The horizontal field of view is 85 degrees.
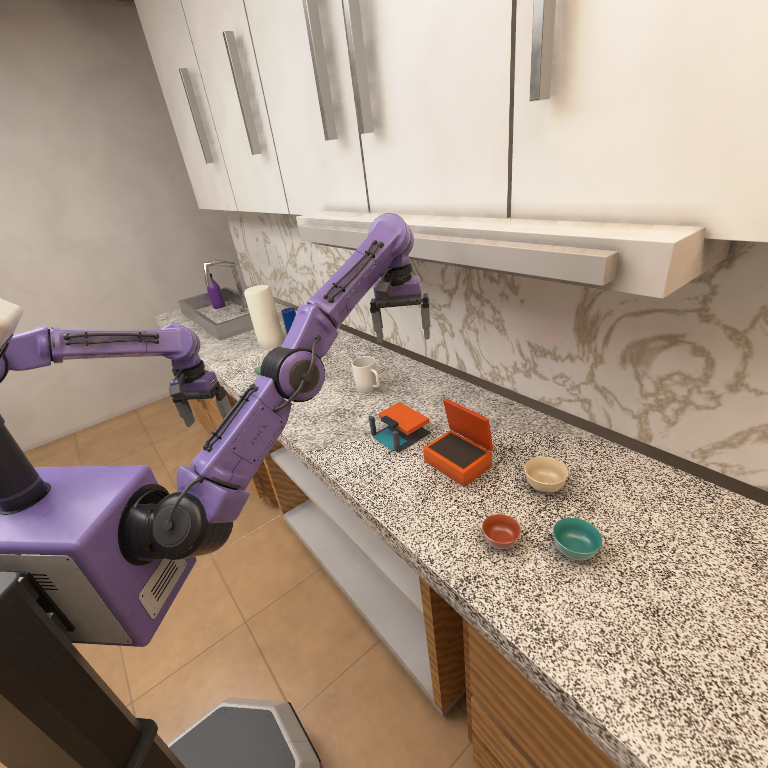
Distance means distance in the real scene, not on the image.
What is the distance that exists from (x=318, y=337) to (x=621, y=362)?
2.620 feet

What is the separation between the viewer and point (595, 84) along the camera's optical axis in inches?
29.13

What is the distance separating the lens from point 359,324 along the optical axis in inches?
79.64

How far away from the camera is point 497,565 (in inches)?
34.12

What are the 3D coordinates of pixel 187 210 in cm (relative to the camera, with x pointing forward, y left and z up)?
(334.8, 157.4, 139.0)

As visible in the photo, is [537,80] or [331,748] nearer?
[537,80]

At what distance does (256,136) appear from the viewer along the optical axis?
170.7 cm

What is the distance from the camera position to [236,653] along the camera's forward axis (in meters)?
1.671

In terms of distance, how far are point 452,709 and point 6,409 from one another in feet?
11.529

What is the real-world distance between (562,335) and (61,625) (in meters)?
1.237

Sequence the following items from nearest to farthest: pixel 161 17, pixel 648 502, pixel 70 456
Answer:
pixel 648 502
pixel 161 17
pixel 70 456

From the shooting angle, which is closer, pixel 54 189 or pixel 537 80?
pixel 537 80

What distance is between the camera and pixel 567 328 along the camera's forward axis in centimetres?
115.1

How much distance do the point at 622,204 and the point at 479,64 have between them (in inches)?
17.17

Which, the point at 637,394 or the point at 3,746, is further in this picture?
the point at 637,394

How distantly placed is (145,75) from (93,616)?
3.616m

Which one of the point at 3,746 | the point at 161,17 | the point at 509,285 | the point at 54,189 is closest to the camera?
the point at 3,746

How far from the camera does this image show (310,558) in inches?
79.77

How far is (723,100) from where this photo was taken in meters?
0.621

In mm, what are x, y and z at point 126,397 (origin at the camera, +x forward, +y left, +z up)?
(3509, 2163, -113)

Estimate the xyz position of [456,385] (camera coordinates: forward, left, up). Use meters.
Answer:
(1.520, -0.264, -0.005)

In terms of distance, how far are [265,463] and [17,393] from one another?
92.44 inches

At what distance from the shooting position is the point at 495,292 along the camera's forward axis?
1.298m
